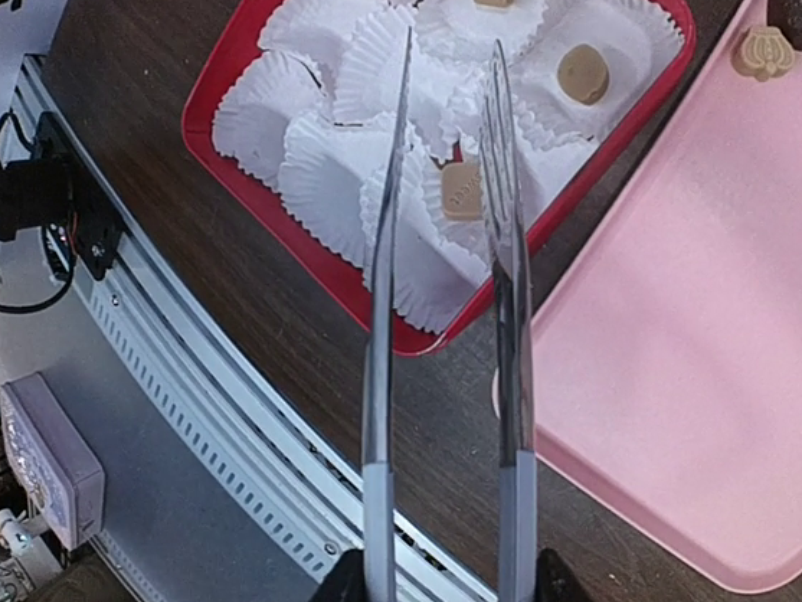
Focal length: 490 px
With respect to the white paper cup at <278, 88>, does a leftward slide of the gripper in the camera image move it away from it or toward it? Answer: Toward it
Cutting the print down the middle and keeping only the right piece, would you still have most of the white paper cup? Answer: No
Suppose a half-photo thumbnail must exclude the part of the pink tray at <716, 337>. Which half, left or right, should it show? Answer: Left
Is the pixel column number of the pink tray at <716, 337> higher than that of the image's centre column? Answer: Yes
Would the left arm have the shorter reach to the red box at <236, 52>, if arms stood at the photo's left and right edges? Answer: Yes
